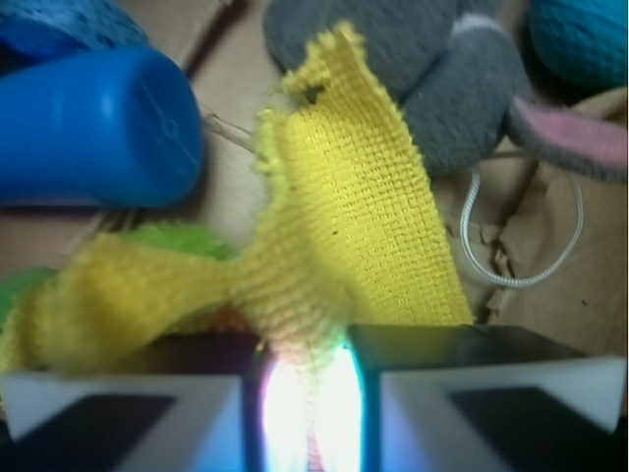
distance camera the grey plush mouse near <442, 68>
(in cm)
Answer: 6.4
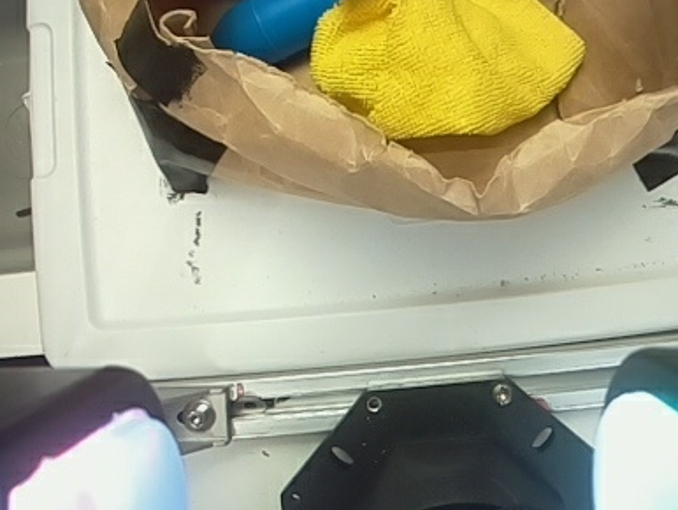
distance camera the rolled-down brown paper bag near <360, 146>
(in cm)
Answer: 15.8
